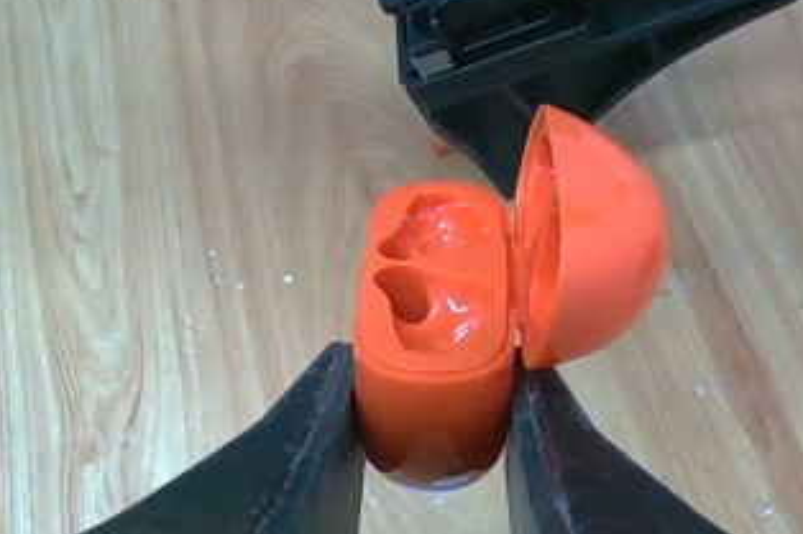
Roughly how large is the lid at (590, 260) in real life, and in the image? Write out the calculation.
True size ≈ 2.9 cm
Opposite edges: (590, 126), (590, 351)
Apparent size = 351 − 126 = 225 px
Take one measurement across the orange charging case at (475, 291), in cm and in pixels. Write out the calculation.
True size ≈ 4.6 cm
Opposite edges: (359, 408), (619, 148)
Apparent size = √((619 − 359)² + (408 − 148)²) = 368 px
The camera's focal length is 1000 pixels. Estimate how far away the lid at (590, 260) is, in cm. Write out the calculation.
Depth = focal length × true size ÷ apparent size = 1000 × 2.9 ÷ 225 = 12.9 cm
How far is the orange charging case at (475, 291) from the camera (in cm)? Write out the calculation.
Depth = focal length × true size ÷ apparent size = 1000 × 4.6 ÷ 368 = 12.5 cm
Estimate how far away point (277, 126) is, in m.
0.340
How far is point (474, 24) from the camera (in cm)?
24.3
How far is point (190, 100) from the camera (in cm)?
34.4
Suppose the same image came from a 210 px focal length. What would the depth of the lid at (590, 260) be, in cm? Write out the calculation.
Depth = focal length × true size ÷ apparent size = 210 × 2.9 ÷ 225 = 2.7 cm
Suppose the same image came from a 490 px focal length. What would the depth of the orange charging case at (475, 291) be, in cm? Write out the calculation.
Depth = focal length × true size ÷ apparent size = 490 × 4.6 ÷ 368 = 6.1 cm
